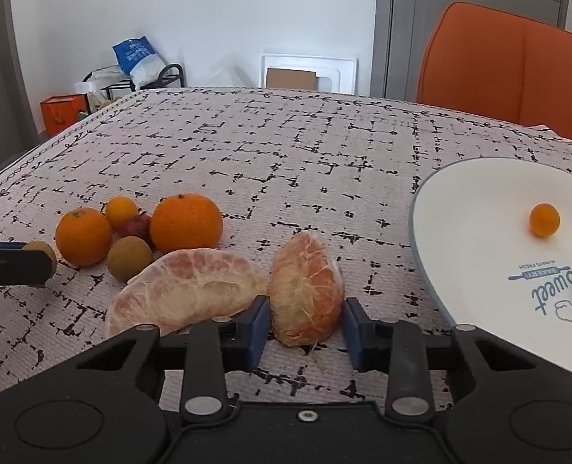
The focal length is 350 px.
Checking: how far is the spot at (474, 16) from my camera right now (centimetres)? 51.9 centimetres
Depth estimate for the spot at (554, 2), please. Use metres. 0.958 metres
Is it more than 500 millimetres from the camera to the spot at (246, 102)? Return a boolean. false
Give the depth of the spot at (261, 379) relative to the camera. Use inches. 5.7 inches
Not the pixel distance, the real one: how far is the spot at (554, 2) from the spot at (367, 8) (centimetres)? 89.5 centimetres
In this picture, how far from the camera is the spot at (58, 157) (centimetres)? 33.2 centimetres
